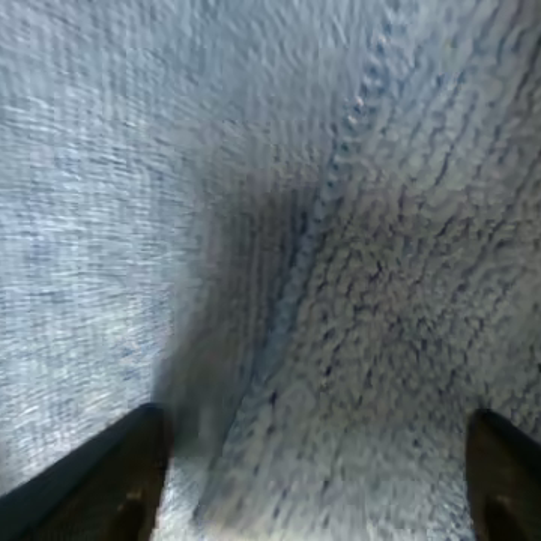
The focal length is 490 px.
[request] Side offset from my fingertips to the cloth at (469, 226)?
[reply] Right by 2.8 cm.
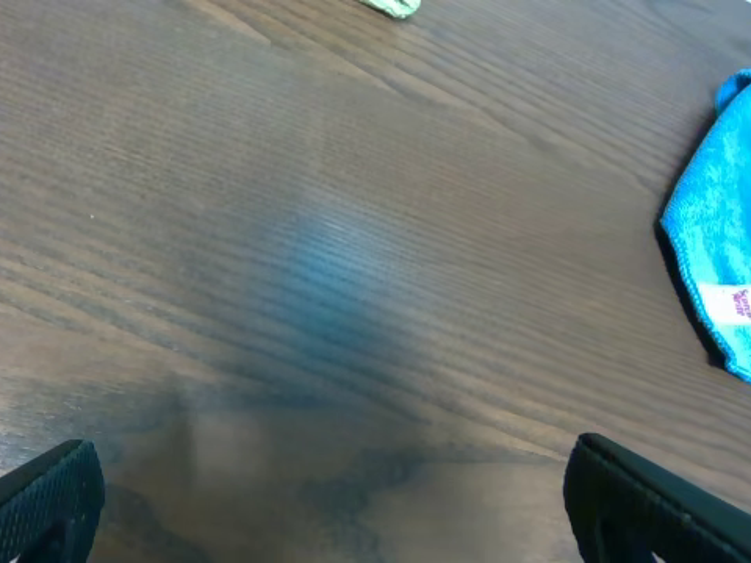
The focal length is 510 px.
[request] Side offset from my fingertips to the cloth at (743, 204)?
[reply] Right by 24.3 cm.
